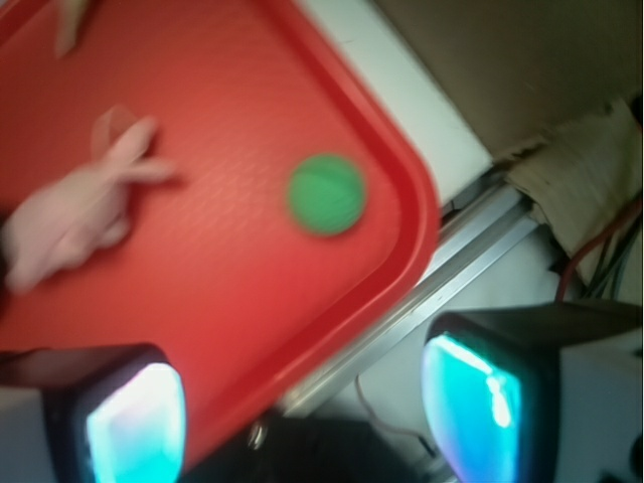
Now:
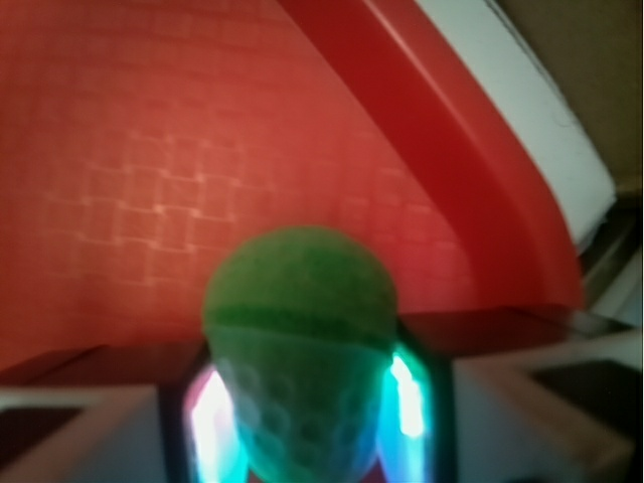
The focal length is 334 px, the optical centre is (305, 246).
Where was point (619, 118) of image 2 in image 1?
[483, 121]
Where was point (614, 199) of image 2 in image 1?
[489, 166]
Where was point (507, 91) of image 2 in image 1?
[426, 110]
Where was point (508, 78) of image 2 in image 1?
[427, 104]
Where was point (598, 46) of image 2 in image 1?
[466, 87]
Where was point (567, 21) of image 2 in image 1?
[452, 76]
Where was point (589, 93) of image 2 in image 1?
[468, 109]
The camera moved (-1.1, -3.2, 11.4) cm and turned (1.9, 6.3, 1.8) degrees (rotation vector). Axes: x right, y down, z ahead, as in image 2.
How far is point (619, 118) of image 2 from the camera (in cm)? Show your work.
Same point in image 1: (483, 121)
Lens distortion: too large to triangulate
Depth by eye ~ 8.6 cm
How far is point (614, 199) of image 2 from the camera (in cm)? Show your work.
Same point in image 1: (489, 166)
Lens distortion: too large to triangulate
Depth by eye ~ 10.0 cm
